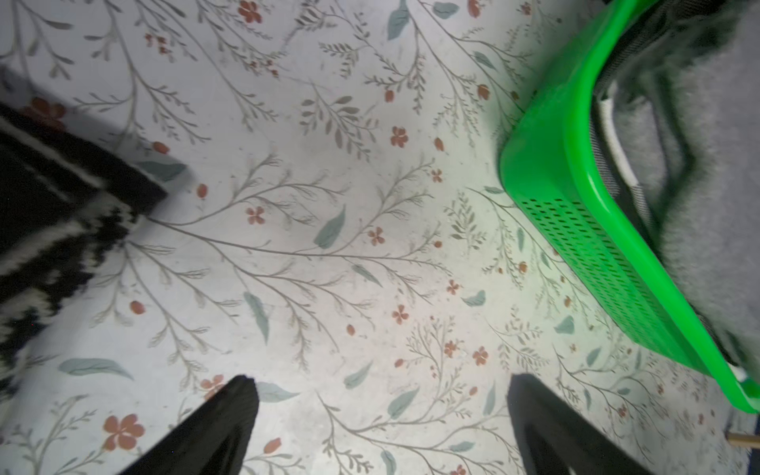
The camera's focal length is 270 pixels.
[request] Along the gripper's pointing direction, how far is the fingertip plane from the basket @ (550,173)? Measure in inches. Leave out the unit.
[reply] 5.2
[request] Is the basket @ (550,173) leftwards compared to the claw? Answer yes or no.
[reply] no
